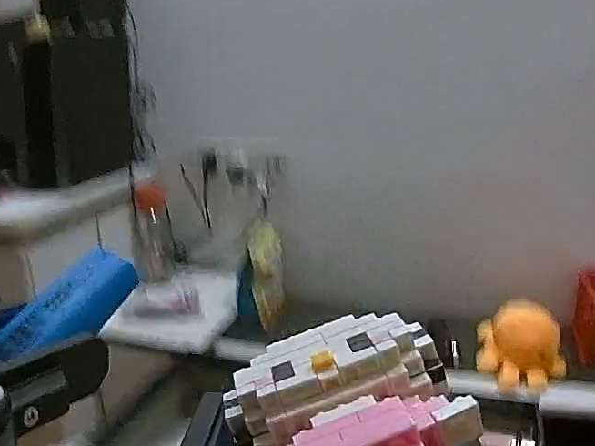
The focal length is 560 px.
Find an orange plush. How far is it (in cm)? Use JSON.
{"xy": [521, 337], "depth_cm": 104.8}
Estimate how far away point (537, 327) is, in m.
1.047
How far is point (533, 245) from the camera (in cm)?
127.2
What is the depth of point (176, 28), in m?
1.310
